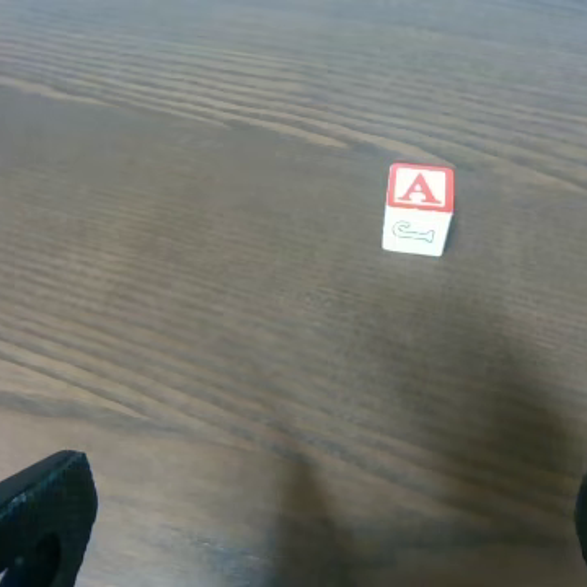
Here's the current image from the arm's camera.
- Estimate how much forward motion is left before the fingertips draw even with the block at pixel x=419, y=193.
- The block at pixel x=419, y=193: 16.5 cm.
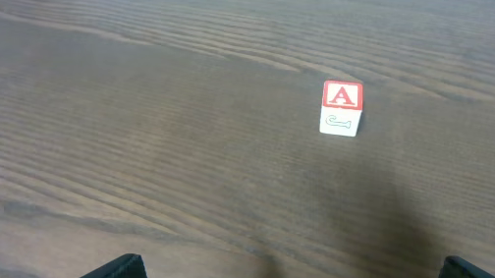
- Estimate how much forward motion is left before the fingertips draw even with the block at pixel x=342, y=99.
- The block at pixel x=342, y=99: 16.4 cm.
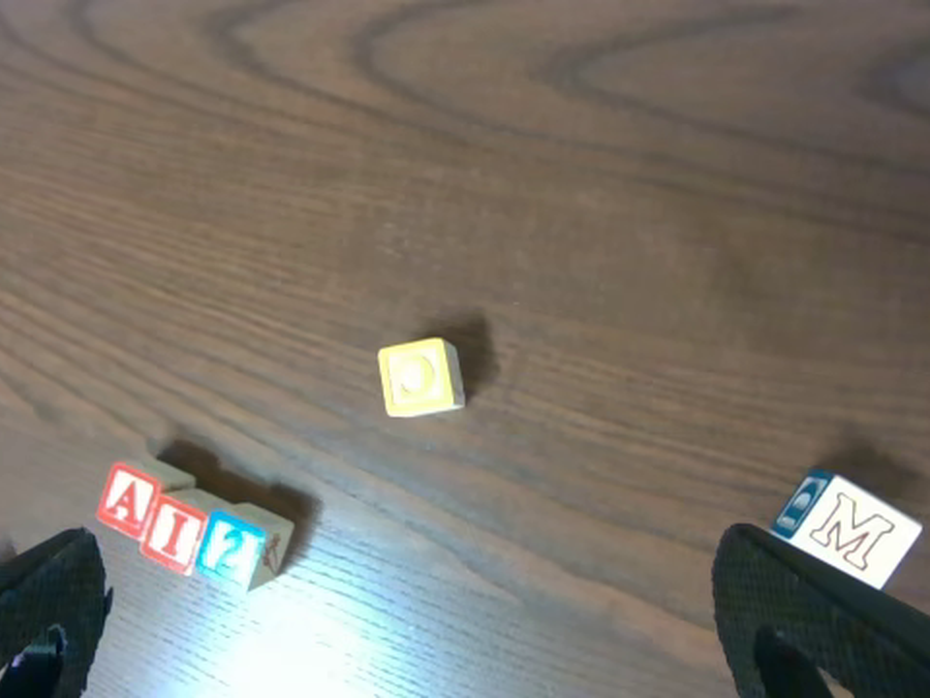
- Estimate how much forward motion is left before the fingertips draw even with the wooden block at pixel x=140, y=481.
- The wooden block at pixel x=140, y=481: 17.7 cm.
